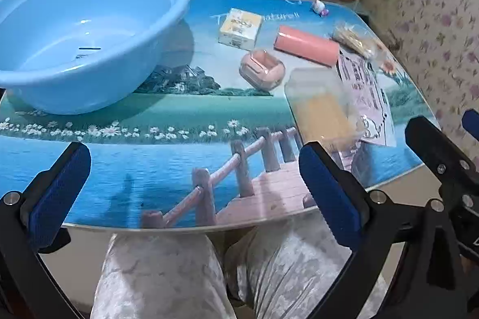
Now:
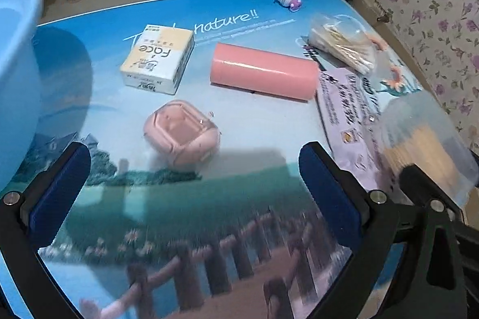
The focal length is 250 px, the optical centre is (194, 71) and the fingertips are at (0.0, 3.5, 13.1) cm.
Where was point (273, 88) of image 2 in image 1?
[312, 55]
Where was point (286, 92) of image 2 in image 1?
[320, 59]
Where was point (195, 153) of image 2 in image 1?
[274, 76]
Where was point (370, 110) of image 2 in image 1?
[371, 78]
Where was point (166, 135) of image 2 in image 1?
[258, 64]
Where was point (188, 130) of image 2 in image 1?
[269, 64]
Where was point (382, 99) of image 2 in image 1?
[380, 76]
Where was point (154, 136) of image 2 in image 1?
[250, 64]
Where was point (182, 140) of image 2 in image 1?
[267, 67]
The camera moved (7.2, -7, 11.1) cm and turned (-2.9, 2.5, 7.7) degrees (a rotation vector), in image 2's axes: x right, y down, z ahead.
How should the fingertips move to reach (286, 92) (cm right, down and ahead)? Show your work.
In image 1: (320, 59)
Lens distortion: too large to triangulate
Estimated depth ≈ 19.1 cm
Right of the camera ≈ 7.4 cm
Down from the camera ≈ 1.7 cm
Offset = (right, down, depth) − fingertips = (7.4, 1.7, 19.1) − (0.0, 3.5, 13.1) = (7.4, -1.8, 6.0) cm
Is that point where the fingertips would close? no
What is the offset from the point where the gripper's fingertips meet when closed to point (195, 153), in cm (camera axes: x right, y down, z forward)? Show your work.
In image 1: (274, 76)
Lens distortion: small
With the camera's turn undone = (274, 76) rotated by (2.9, -2.5, -7.7) degrees = (261, 53)
Parallax in y = 53 − 153 = -100 px
Pixels from centre = 53 − 71 = -18 px
Depth = (focal length × move down − pixels from centre × move ahead) ÷ parallax = (250 × (-7) − (-18) × 11.1) ÷ (-100) = (-1750 − (-199.8)) ÷ (-100) = -1550.2 ÷ (-100) = 15.5 cm
Right of the camera ≈ 0.1 cm
Down from the camera ≈ 5.3 cm
Offset = (right, down, depth) − fingertips = (0.1, 5.3, 15.5) − (0.0, 3.5, 13.1) = (0.1, 1.8, 2.4) cm
Is that point where the fingertips would close? no
